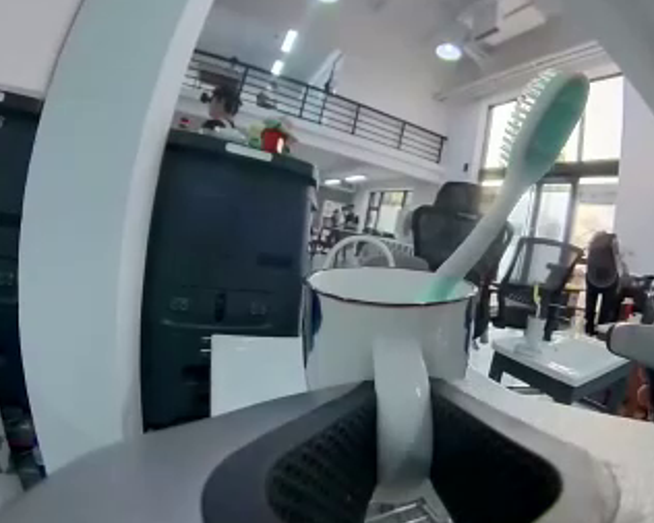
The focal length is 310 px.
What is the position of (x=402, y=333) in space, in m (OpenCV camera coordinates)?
(0.026, 0.026, 0.108)

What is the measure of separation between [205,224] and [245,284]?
0.694 ft

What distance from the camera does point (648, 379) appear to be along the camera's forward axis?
14.3 centimetres

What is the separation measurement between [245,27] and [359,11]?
227.8 centimetres

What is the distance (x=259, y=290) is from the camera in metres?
0.995

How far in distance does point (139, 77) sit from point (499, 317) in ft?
6.605

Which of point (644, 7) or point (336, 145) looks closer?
point (644, 7)

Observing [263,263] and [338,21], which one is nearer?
[263,263]

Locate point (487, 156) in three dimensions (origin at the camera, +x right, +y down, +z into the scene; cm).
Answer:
(342.0, -227.8, 586.7)

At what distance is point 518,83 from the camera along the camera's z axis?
4.855 m

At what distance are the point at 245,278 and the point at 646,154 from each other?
535.3 centimetres

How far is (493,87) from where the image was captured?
5410 mm

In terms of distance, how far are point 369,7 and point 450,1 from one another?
163.0cm

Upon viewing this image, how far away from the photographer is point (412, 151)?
678.9 cm

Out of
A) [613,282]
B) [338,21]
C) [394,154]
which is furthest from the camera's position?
[394,154]

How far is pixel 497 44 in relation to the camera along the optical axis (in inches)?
188.04

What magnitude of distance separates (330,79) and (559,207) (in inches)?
211.47

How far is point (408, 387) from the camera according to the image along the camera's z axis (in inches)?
3.89

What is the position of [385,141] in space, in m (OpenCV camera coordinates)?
(1.255, -2.694, 6.561)

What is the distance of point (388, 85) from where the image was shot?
241.29 inches

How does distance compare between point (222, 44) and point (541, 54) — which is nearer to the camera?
point (541, 54)

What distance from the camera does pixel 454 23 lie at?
4673mm

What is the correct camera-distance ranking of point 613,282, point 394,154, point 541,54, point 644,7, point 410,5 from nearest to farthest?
1. point 644,7
2. point 613,282
3. point 541,54
4. point 410,5
5. point 394,154
